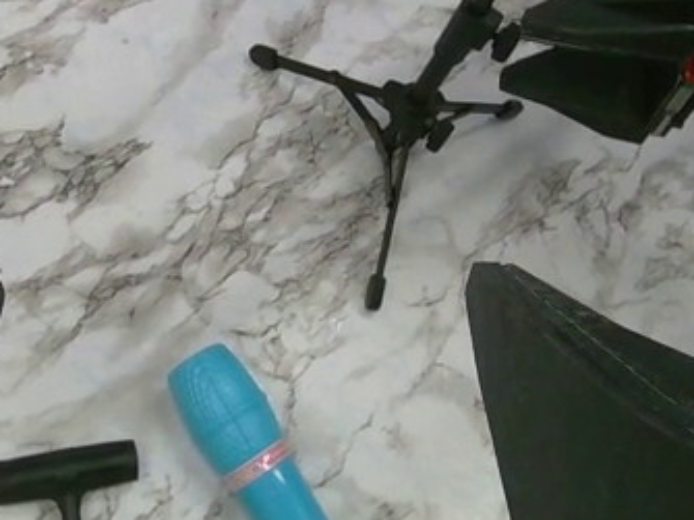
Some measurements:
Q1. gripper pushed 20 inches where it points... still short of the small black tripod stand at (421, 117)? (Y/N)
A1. N

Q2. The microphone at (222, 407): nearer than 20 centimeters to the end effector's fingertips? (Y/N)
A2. N

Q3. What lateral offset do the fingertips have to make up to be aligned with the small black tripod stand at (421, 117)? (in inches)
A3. right by 3.9 inches

